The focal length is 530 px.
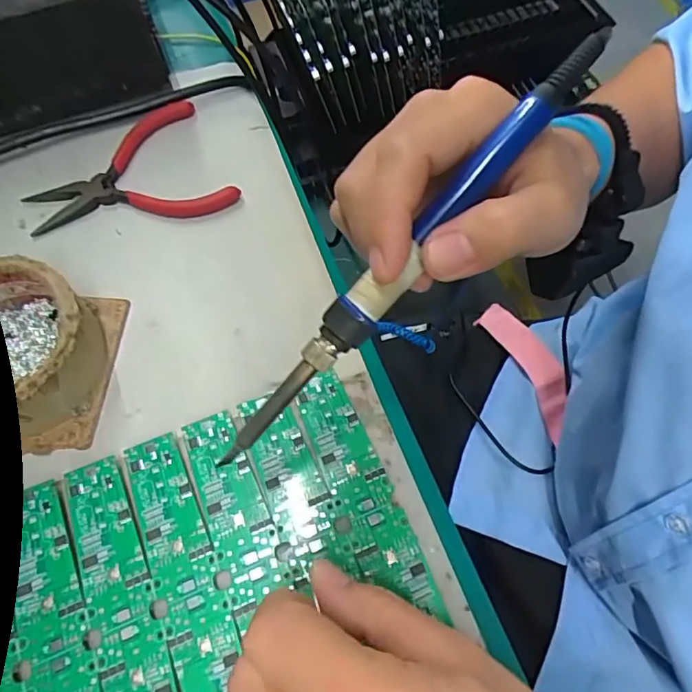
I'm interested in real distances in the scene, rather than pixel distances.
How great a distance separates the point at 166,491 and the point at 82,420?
0.204ft

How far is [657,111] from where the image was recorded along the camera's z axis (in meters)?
0.36

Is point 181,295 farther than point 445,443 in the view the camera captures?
No

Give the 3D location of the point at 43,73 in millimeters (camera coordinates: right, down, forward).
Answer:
(-183, -165, 318)

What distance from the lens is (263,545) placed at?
0.792 ft

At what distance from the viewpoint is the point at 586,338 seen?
0.45m

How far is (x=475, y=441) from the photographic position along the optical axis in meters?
0.45

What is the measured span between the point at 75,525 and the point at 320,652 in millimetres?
150

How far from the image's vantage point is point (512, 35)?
2.187 ft

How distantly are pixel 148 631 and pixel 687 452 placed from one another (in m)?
0.28

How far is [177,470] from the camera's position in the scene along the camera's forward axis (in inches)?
10.05

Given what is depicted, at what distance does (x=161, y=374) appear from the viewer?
287 mm

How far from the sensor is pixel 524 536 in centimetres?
41.7

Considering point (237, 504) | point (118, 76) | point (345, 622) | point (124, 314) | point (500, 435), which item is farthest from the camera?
point (500, 435)

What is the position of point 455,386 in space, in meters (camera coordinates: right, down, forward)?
(0.095, 0.035, 0.458)

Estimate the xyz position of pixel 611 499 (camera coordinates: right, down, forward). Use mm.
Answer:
(162, 94, 322)

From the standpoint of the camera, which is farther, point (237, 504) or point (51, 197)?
point (51, 197)

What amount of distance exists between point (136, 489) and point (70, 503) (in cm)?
3.1

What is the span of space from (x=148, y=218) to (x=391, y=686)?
0.935ft

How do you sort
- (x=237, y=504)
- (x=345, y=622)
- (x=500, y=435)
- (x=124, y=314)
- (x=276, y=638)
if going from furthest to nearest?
1. (x=500, y=435)
2. (x=124, y=314)
3. (x=237, y=504)
4. (x=345, y=622)
5. (x=276, y=638)

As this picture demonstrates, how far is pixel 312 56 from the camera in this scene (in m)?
0.54

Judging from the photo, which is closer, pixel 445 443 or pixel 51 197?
pixel 51 197

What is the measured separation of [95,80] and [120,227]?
0.10m
